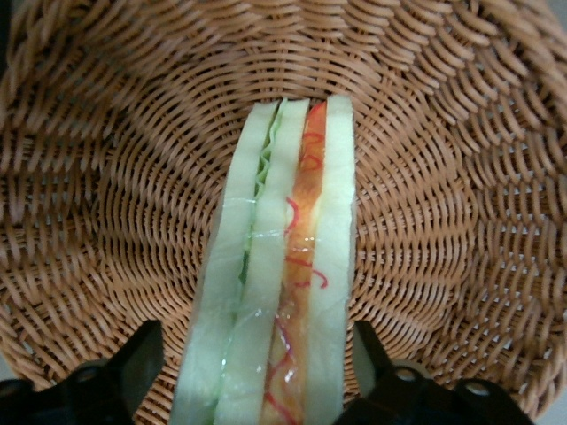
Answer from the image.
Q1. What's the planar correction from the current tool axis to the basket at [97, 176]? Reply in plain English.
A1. Shift 9.3 cm left and 6.9 cm up.

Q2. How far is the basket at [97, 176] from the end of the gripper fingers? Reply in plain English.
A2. Distance is 12.3 cm.

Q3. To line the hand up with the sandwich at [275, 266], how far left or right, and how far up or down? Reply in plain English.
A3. You'd go 0.8 cm right and 4.3 cm up.

